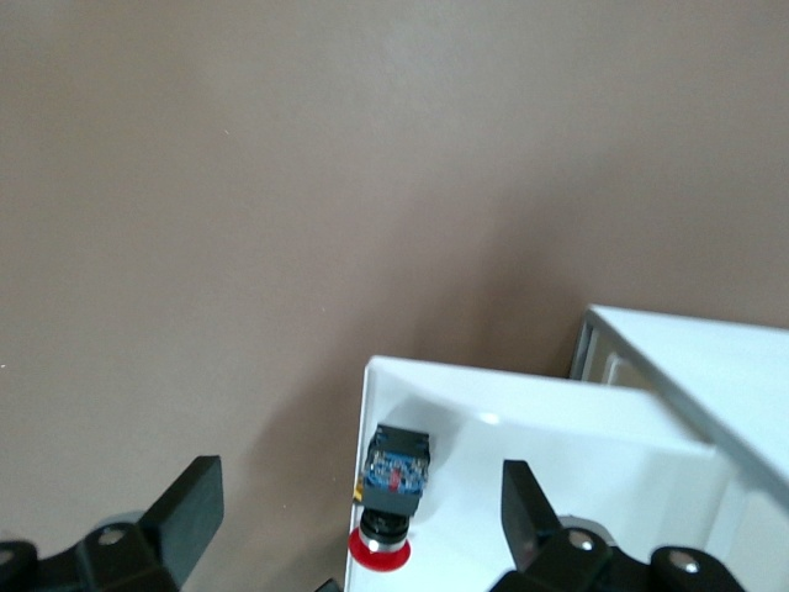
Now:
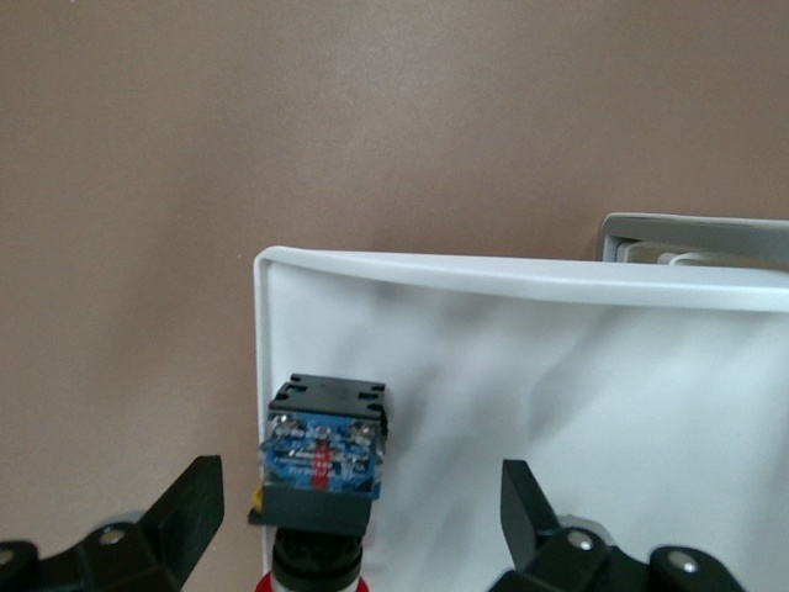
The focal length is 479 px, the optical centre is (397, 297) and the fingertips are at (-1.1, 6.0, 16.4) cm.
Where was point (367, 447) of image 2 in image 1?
[420, 473]
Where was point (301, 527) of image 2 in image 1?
[380, 509]
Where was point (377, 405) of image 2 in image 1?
[425, 448]
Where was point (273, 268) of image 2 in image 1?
[374, 373]
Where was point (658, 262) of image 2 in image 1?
[604, 370]
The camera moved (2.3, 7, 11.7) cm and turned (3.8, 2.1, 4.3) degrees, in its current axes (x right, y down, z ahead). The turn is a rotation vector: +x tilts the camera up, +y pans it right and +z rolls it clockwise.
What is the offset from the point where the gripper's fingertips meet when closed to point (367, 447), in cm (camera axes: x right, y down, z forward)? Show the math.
In image 1: (420, 473)
Lens distortion: small
With the camera's turn undone = (420, 473) rotated by (-3.8, -2.1, -4.3) degrees = (417, 508)
Parallax in y = 508 − 447 = 61 px
Pixels from centre = 508 − 297 = 211 px
Depth = (focal length × move down − pixels from centre × move ahead) ÷ parallax = (479 × 7 − 211 × 11.7) ÷ 61 = (3353 − 2468.7) ÷ 61 = 884.3 ÷ 61 = 14.5 cm
Right of the camera = (x − centre x) × depth ÷ focal length = (367 − 397) × 14.5 ÷ 479 = -0.9 cm
Down from the camera = (y − centre y) × depth ÷ focal length = (447 − 297) × 14.5 ÷ 479 = 4.5 cm
From the fingertips = (right, down, depth) − fingertips = (-0.9, 4.5, 14.5) − (-1.1, 6.0, 16.4) = (0.2, -1.5, -1.9) cm
Between the fingers? maybe
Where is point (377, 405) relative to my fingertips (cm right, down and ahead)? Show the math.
In image 1: (425, 448)
Lens distortion: small
With the camera's turn undone = (425, 448) rotated by (-3.8, -2.1, -4.3) degrees = (421, 481)
Parallax in y = 481 − 405 = 76 px
Pixels from centre = 481 − 297 = 184 px
Depth = (focal length × move down − pixels from centre × move ahead) ÷ parallax = (479 × 7 − 184 × 11.7) ÷ 76 = (3353 − 2152.8) ÷ 76 = 1200.2 ÷ 76 = 15.8 cm
Right of the camera = (x − centre x) × depth ÷ focal length = (377 − 397) × 15.8 ÷ 479 = -0.7 cm
Down from the camera = (y − centre y) × depth ÷ focal length = (405 − 297) × 15.8 ÷ 479 = 3.6 cm
From the fingertips = (right, down, depth) − fingertips = (-0.7, 3.6, 15.8) − (-1.1, 6.0, 16.4) = (0.4, -2.4, -0.6) cm
Between the fingers? no
